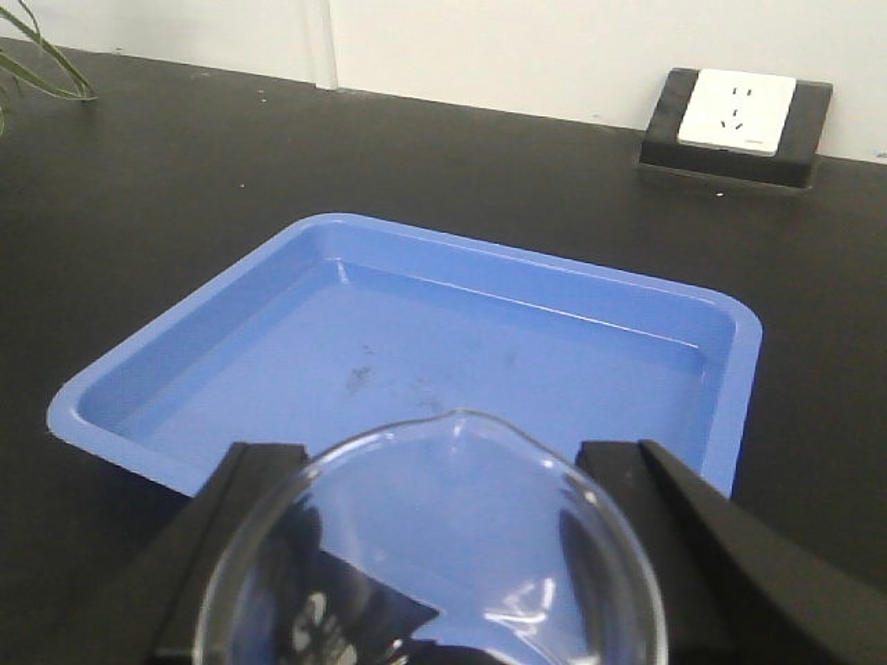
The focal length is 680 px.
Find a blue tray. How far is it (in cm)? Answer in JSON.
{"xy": [355, 324], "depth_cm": 44.8}
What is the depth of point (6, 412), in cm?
39.0
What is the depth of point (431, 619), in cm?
10.4
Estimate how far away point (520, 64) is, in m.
0.757
